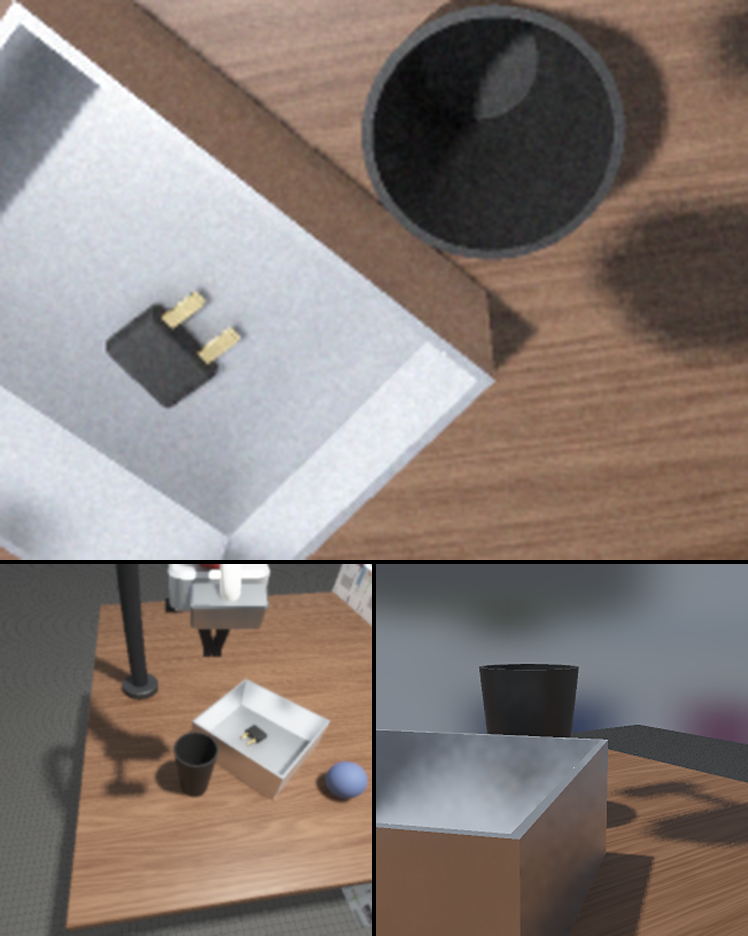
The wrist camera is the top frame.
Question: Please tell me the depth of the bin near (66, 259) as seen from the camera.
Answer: 0.399 m.

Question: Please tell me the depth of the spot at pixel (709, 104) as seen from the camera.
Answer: 0.352 m.

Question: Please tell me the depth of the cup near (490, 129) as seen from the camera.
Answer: 0.347 m.

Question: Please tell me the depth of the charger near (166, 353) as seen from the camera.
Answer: 0.397 m.

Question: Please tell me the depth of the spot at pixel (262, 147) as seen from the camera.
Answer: 0.337 m.

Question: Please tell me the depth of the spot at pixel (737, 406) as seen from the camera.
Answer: 0.409 m.

